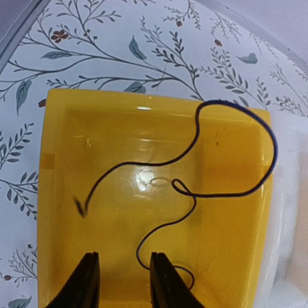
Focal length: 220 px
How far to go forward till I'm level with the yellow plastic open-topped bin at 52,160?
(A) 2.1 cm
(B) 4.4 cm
A
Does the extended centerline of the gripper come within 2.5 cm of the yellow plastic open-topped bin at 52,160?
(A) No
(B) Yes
A
